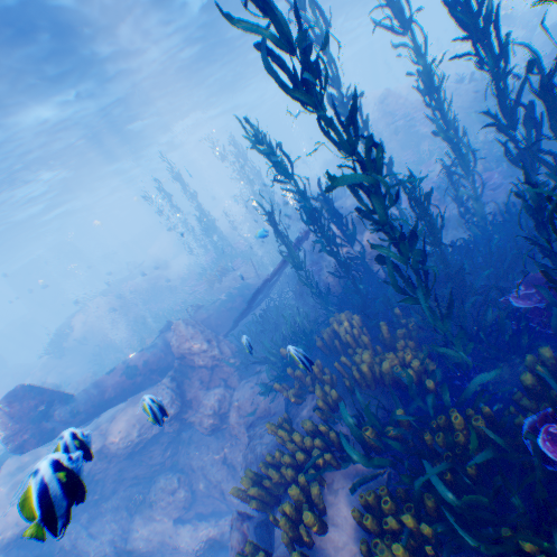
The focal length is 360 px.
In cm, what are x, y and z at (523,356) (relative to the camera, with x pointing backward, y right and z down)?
(-483, 346, 112)

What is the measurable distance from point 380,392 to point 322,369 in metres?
2.15

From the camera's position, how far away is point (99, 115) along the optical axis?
23571mm

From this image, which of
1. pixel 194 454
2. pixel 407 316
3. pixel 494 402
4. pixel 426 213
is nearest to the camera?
pixel 494 402

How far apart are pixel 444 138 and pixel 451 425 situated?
22.9 ft

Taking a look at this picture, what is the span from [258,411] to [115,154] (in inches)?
1260

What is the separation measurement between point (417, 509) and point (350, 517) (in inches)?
49.0

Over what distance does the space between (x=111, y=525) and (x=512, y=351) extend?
1410 cm

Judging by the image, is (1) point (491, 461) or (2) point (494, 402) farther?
(2) point (494, 402)

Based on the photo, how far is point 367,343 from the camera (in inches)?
279

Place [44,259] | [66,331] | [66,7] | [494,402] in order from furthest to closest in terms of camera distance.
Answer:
[44,259]
[66,331]
[66,7]
[494,402]

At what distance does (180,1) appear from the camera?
1703 centimetres

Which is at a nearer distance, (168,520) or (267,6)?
(267,6)

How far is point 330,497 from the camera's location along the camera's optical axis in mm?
5103

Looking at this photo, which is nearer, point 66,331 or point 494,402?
point 494,402

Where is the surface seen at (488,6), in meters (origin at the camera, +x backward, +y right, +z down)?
(-5.62, 3.28, -4.22)

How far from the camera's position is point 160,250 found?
154 feet

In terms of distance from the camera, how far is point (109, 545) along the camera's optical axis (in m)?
12.3

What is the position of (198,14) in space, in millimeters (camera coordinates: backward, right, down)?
(-19091, -3970, -13367)

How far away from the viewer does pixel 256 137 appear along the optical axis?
7638mm

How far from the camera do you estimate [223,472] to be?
438 inches

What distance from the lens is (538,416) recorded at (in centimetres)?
366

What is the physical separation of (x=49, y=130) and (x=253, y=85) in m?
27.2
